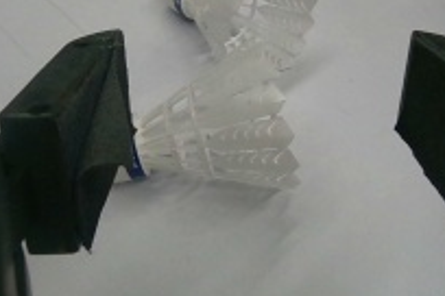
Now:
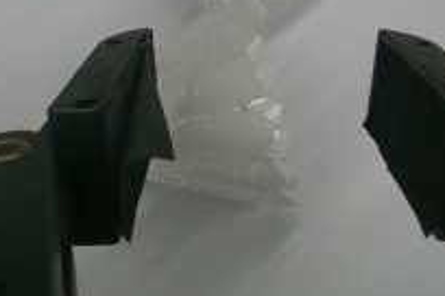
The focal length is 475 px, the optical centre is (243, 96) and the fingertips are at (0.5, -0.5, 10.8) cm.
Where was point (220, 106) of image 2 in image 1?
[237, 118]
